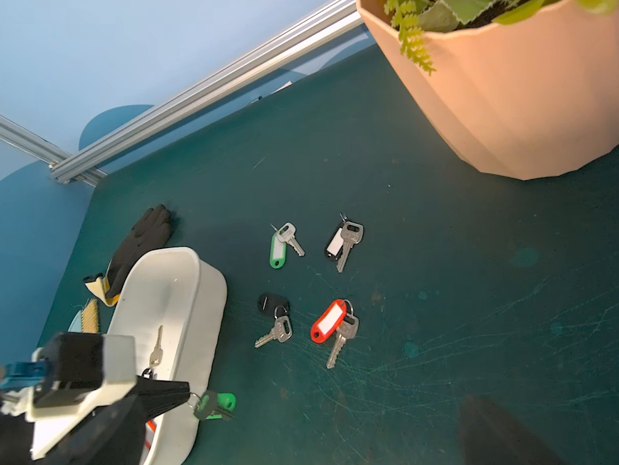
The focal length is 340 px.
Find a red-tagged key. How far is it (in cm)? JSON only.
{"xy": [325, 325], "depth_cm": 35.5}
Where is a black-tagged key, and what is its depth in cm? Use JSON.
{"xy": [275, 306], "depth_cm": 40.5}
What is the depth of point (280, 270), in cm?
42.6
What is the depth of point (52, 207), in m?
0.82
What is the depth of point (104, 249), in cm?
73.9
